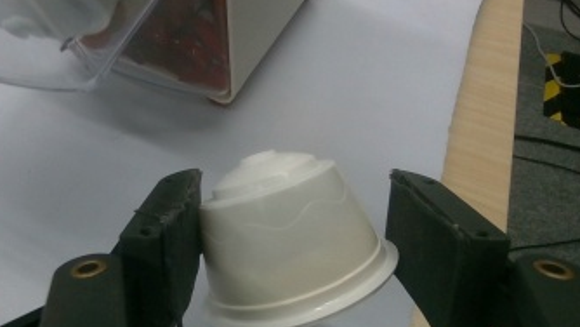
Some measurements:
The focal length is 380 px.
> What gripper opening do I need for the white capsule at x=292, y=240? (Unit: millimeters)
41
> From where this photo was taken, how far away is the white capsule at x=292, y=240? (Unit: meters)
0.083
